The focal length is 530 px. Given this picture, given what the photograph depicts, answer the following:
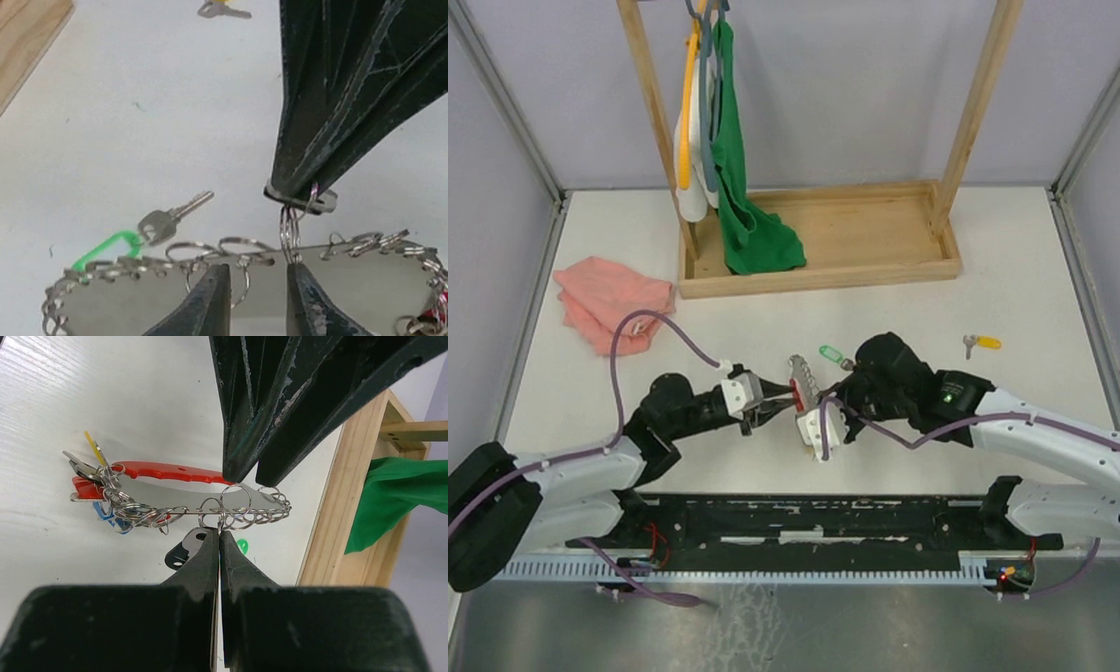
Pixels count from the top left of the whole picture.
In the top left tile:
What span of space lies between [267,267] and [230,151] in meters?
0.199

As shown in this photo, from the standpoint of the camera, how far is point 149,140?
0.396m

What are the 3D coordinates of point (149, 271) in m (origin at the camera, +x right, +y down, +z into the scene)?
(-0.026, 0.036, 0.187)

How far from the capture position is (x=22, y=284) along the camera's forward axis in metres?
0.332

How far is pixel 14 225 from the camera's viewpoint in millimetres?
367

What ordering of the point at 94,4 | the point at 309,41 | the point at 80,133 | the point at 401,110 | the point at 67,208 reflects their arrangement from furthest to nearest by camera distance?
the point at 94,4 > the point at 80,133 > the point at 67,208 > the point at 309,41 > the point at 401,110

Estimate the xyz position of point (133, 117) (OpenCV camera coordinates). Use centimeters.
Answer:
(-6.8, -3.7, 41.7)

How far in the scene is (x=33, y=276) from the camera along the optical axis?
1.098 ft

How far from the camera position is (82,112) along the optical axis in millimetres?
434

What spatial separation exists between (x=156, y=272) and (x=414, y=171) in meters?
0.203

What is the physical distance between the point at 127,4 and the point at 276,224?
0.310 meters

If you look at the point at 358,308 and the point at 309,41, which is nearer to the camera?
the point at 309,41

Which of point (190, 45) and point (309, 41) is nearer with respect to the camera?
point (309, 41)

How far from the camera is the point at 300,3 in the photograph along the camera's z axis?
16.2cm

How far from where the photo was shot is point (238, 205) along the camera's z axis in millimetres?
338

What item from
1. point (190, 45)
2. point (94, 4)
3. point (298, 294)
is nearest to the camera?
point (298, 294)

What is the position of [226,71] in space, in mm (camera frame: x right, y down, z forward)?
(2, -76, 431)

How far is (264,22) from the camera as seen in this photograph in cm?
46.6

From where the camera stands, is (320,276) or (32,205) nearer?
(320,276)

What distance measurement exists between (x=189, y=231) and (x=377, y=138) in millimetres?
203

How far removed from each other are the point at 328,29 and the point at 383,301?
0.319ft

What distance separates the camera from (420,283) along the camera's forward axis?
0.177m

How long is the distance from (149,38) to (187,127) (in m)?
0.127
